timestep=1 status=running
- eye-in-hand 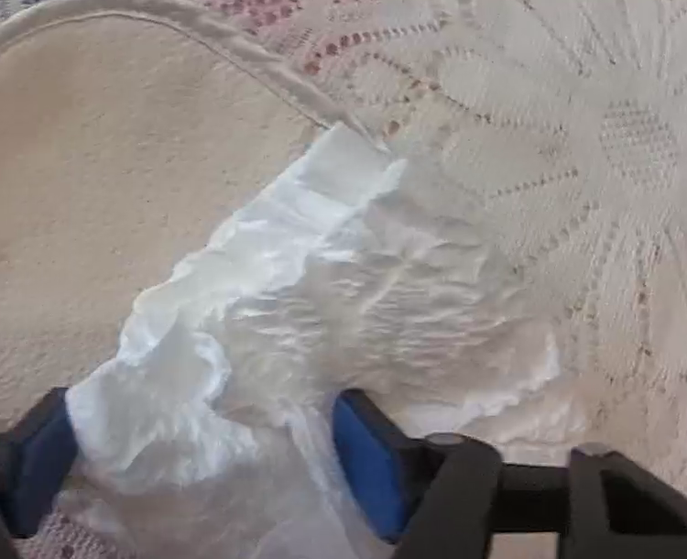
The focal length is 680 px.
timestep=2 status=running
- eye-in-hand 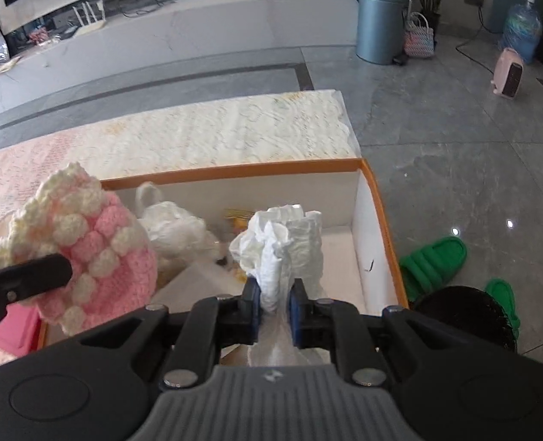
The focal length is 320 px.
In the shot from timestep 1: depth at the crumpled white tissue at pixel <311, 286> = 5.0 in
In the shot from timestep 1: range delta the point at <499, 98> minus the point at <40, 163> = 1.6 in
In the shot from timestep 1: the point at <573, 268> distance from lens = 8.0 in
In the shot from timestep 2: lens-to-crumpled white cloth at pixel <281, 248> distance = 4.9 in
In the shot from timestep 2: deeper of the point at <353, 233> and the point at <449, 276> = the point at <449, 276>
